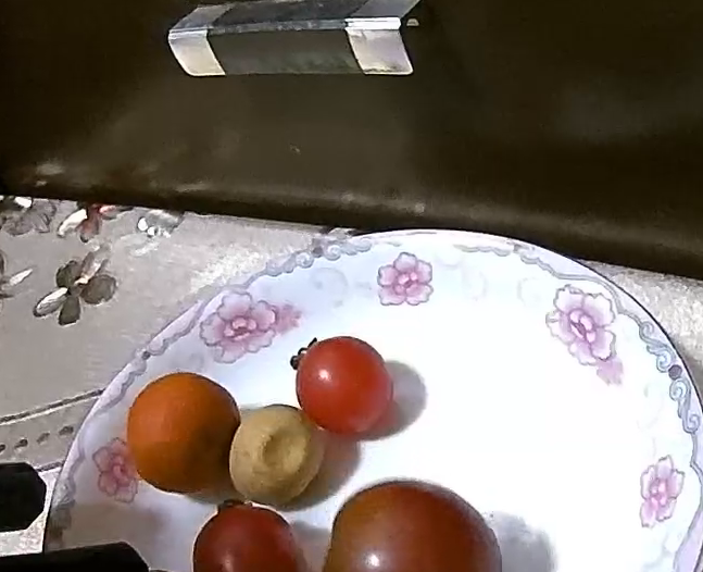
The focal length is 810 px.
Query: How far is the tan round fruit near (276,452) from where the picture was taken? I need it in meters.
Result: 0.22
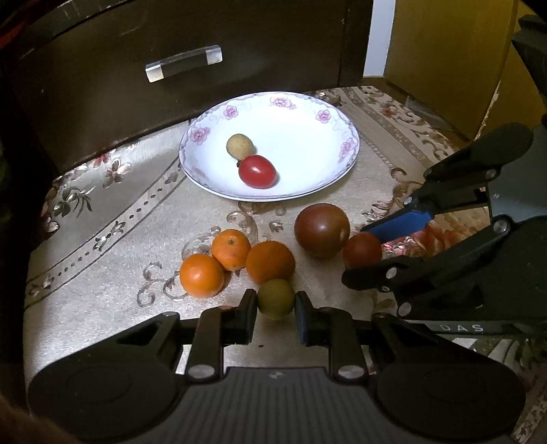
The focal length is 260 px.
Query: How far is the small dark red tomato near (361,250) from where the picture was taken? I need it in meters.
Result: 0.16
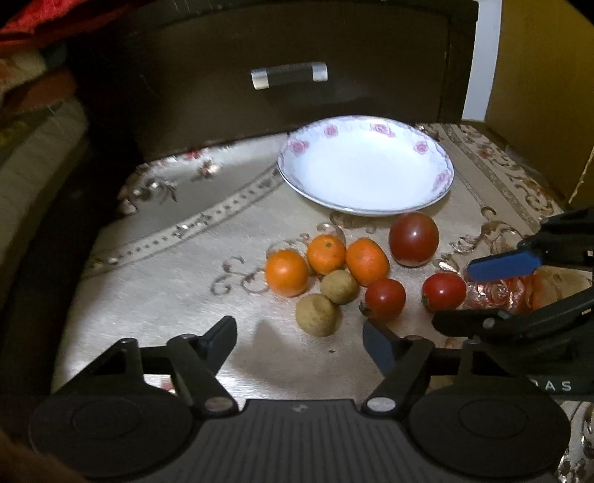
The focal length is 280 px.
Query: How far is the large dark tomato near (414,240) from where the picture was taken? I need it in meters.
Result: 0.19
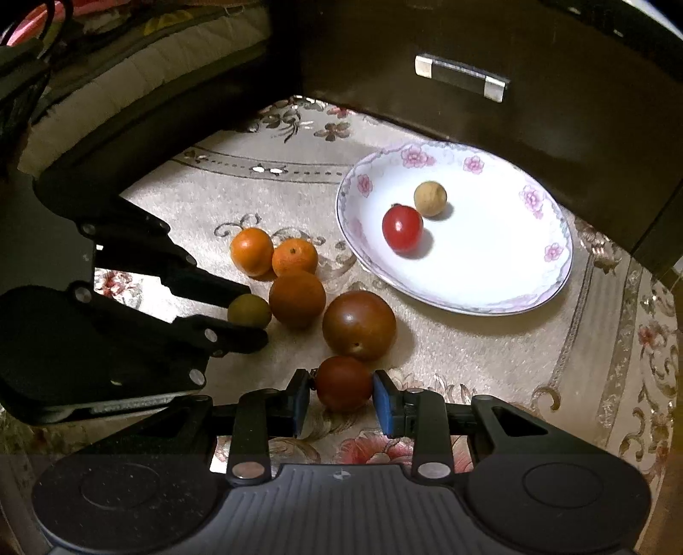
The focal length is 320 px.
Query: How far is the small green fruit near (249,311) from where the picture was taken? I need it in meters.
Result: 0.17
